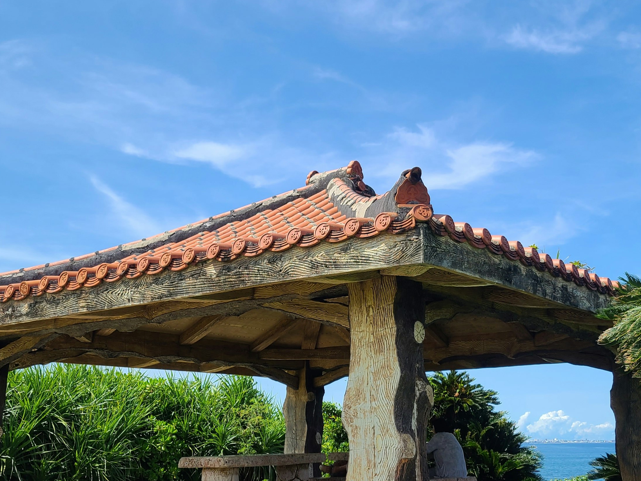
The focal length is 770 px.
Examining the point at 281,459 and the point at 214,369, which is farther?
the point at 214,369

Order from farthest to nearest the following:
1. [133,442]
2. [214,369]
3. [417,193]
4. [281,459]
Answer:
1. [133,442]
2. [214,369]
3. [281,459]
4. [417,193]

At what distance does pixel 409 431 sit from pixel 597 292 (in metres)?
2.77

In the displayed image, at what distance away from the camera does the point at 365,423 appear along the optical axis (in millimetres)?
6231

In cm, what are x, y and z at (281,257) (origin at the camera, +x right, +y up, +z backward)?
(-30, -13, -612)

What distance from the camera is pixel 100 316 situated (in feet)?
26.1

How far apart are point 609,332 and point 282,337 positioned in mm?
6270

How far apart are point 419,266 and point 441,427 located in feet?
33.1

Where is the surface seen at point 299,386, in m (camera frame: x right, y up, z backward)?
(-0.30, -2.28, -12.34)

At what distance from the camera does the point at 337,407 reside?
16.7 m

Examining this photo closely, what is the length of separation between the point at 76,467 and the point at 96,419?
2.84 feet

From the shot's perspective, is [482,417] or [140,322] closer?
[140,322]

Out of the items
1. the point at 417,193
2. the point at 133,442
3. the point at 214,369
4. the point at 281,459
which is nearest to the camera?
the point at 417,193

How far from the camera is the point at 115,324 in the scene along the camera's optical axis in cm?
830

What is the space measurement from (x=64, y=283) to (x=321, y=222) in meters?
2.55

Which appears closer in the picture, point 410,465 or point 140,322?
point 410,465

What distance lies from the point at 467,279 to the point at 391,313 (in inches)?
26.4

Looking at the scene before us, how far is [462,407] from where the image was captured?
1466cm

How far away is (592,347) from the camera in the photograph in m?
9.47

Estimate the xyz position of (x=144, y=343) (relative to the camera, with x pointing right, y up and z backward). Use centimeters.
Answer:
(-223, -130, -1021)

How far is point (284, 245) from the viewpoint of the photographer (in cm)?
605

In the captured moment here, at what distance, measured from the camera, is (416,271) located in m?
5.71

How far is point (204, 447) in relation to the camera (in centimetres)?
1575
